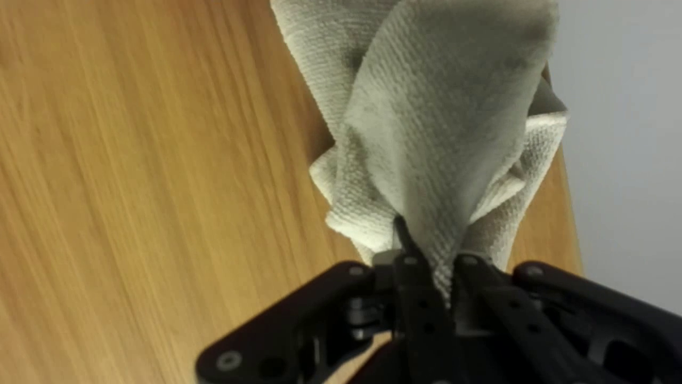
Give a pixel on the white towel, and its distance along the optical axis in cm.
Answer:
[442, 117], 13.9 cm

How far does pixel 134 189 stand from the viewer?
0.215m

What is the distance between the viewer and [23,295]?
0.758 ft

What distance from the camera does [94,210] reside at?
0.715 feet

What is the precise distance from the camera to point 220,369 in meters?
0.083

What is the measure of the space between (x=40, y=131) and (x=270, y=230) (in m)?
0.133

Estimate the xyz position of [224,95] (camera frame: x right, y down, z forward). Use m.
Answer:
(-0.061, -0.050, 0.202)

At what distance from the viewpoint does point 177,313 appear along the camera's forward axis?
0.231m

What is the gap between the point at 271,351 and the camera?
88 mm

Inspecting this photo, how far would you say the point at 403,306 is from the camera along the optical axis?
0.096 m

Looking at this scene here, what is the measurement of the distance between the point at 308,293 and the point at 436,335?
0.038 metres

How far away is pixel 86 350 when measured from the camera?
9.39 inches

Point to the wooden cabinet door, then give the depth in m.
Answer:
(160,160), 0.211 m

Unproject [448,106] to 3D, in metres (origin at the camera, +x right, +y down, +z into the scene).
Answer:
(0.038, -0.031, 0.139)

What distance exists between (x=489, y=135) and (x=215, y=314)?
0.597 feet

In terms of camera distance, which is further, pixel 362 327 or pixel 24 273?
pixel 24 273

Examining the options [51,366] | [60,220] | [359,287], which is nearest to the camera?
[359,287]

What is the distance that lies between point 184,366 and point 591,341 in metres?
0.222

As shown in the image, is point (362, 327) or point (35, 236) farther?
point (35, 236)
